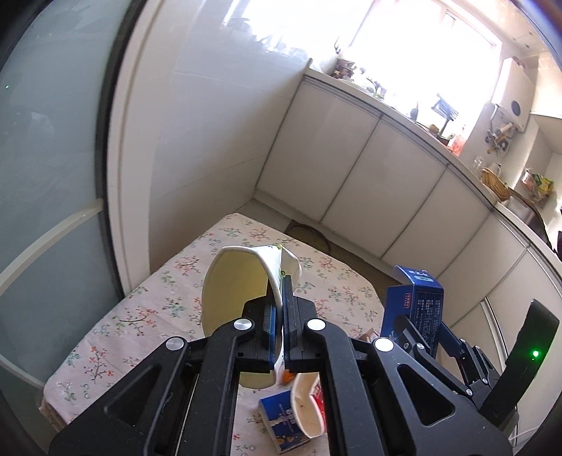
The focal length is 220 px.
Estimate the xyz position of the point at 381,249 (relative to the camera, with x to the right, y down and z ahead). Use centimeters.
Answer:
(55.2, 10.8, 109.5)

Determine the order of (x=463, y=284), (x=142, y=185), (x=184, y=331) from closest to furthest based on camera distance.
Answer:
(x=142, y=185)
(x=184, y=331)
(x=463, y=284)

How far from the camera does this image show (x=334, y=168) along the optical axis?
989mm

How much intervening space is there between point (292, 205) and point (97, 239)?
3.300 ft

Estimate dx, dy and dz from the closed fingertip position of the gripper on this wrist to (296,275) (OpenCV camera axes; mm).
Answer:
(11, -2, 22)

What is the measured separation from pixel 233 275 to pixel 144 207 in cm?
24.3

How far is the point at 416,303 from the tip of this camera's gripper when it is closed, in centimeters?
13.6

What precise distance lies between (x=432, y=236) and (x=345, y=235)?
19.53 inches

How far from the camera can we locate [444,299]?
0.875 m

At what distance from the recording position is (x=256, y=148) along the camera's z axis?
88.2 cm

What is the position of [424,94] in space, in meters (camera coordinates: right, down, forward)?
(0.973, -0.919, 1.007)

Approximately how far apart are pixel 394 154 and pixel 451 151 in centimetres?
82.2

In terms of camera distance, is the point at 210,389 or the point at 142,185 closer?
the point at 210,389

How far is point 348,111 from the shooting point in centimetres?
84.0

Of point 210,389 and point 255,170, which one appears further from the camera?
point 255,170

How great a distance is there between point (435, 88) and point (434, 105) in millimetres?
373

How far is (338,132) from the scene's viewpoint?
2.962ft

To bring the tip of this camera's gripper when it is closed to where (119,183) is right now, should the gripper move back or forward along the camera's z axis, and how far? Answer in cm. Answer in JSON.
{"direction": "forward", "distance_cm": 7.3}

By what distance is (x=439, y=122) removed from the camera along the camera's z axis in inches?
38.00

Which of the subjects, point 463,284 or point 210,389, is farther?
point 463,284

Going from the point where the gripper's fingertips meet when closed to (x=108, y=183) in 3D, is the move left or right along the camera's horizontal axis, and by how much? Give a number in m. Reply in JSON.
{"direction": "left", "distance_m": 0.195}

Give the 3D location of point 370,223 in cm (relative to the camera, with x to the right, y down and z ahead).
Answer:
(46.0, -3.4, 105.0)

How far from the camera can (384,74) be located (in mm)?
1135

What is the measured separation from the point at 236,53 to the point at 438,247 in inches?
48.95

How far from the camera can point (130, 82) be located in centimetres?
13.5

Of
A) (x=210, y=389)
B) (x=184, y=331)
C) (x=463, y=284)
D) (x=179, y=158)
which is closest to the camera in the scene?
(x=210, y=389)

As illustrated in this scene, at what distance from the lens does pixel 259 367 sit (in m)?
0.066
